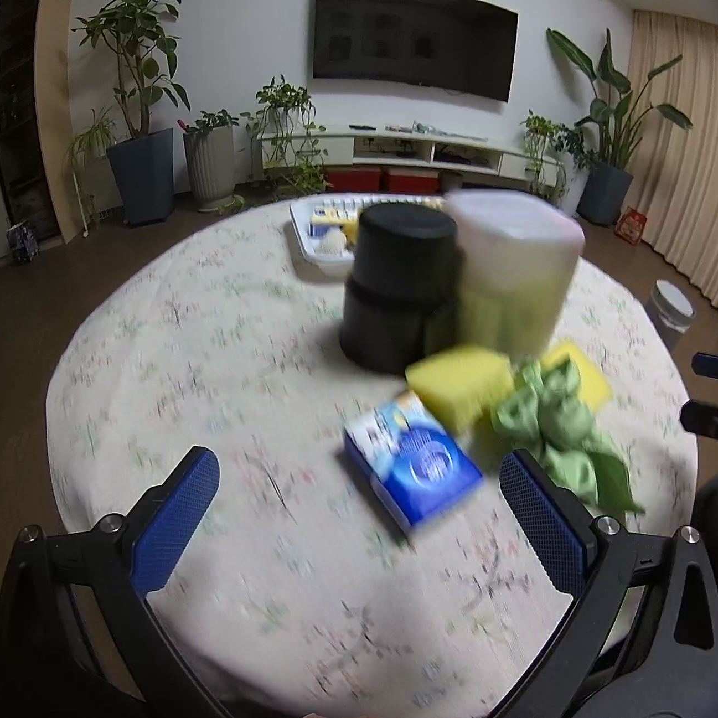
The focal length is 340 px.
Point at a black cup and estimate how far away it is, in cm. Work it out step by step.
Position in the image: (397, 288)
Endpoints: (356, 245), (459, 260)
Apparent span = sqrt((459 - 356)^2 + (260 - 245)^2) = 104 px
Real span: about 7.0 cm
Distance from the camera = focal length * real span / apparent span = 340 * 7.0 / 104 = 22.9 cm
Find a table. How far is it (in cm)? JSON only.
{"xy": [206, 355], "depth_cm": 26.5}
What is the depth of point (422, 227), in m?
0.201
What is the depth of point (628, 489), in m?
0.158
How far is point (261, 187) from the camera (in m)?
1.805
